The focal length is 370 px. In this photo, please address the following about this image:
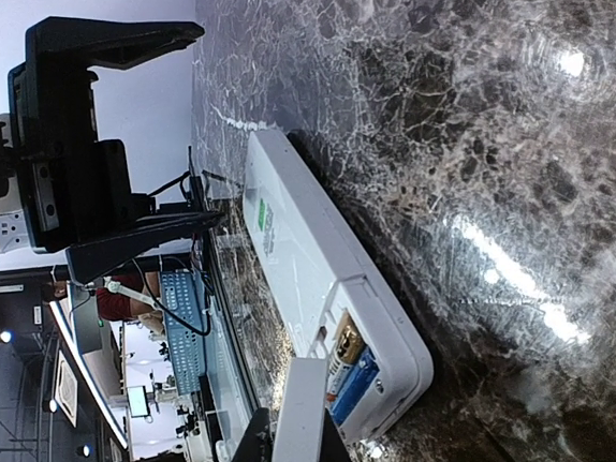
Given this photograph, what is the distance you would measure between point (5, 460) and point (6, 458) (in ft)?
0.10

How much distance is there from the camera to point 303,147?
0.16m

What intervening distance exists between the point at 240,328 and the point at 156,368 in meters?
3.73

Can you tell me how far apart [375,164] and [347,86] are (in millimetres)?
31

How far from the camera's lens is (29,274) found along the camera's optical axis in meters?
0.72

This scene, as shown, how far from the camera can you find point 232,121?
11.47 inches

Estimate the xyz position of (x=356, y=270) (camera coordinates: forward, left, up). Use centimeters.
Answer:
(10.4, -1.4, -1.1)

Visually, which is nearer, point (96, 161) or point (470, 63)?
point (470, 63)

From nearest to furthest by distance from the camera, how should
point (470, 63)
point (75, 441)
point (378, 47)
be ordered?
point (470, 63)
point (378, 47)
point (75, 441)

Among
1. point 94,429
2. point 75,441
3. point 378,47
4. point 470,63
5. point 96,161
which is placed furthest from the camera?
point 94,429

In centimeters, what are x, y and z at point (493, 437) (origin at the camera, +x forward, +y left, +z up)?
(6.7, -4.3, -4.6)

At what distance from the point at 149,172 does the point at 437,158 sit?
0.76 metres

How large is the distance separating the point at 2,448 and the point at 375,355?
4693 mm

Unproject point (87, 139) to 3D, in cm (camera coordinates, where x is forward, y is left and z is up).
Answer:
(17.4, 12.1, 5.1)

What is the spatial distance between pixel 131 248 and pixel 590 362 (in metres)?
0.17

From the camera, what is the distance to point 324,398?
0.08 m

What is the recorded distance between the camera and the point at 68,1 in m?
0.47

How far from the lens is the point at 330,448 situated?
7.0 centimetres

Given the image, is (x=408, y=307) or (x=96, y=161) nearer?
(x=408, y=307)

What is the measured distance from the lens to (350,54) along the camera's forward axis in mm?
111

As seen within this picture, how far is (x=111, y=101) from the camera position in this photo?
61.2cm

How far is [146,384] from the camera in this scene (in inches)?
126.60

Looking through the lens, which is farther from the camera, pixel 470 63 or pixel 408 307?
pixel 408 307
